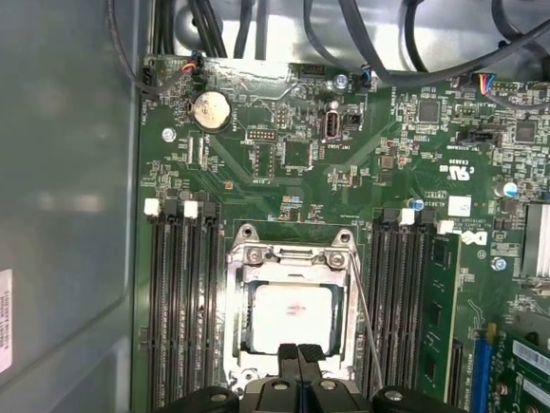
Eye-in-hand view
[request] Compute the depth of the point at <159, 355> in camera coordinates.
Options: 40.4cm | 21.5cm | 143.0cm | 76.0cm
[reply] 21.5cm
[request] Which is further off, the point at <82, 14> or the point at <536, 207>?
Options: the point at <82, 14> | the point at <536, 207>
[reply] the point at <536, 207>
[request] I'd like the distance from the camera to the point at <58, 362>.
Options: 22.8cm | 14.2cm
[reply] 14.2cm
[request] Can you tell how far the point at <211, 163> is from the camera?
Options: 10.4cm | 30.9cm | 21.5cm | 15.0cm
[reply] 21.5cm
[request] The point at <40, 371> — depth?
Options: 24.8cm | 3.5cm | 12.9cm | 6.7cm
[reply] 12.9cm
[request] What distance separates the point at <8, 210> from the camera?
Options: 20.2cm | 10.9cm
[reply] 10.9cm
